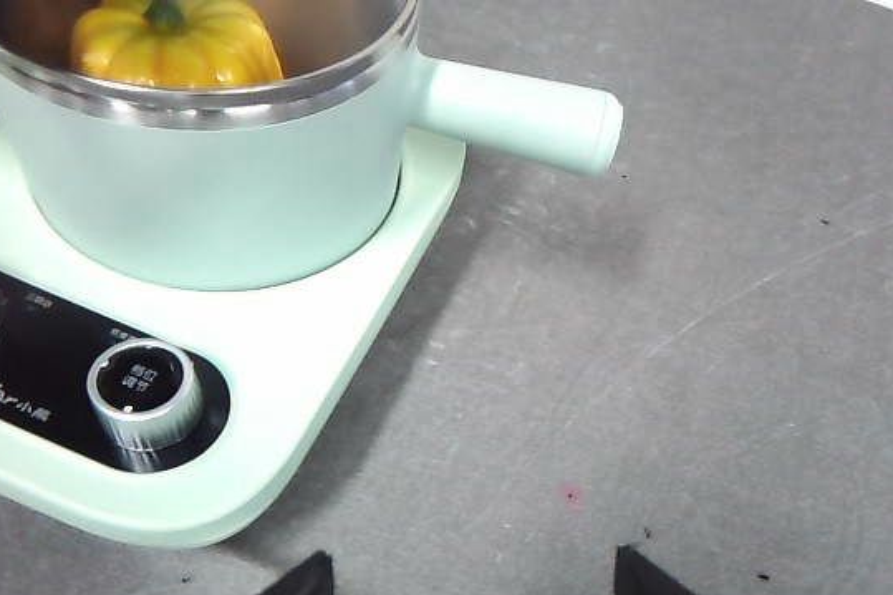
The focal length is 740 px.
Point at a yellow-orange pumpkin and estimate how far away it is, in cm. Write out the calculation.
Position in the image: (179, 42)
Opposite edges: (70, 43), (272, 43)
Size in the image = 272 − 70 = 202 px
Real size ≈ 7.6 cm
Distance = focal length × real size ÷ size in the image = 740 × 7.6 ÷ 202 = 27.8 cm
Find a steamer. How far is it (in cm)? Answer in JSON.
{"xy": [209, 201], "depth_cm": 25.4}
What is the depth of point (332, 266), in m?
0.310
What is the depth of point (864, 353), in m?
0.410
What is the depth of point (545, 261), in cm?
40.8
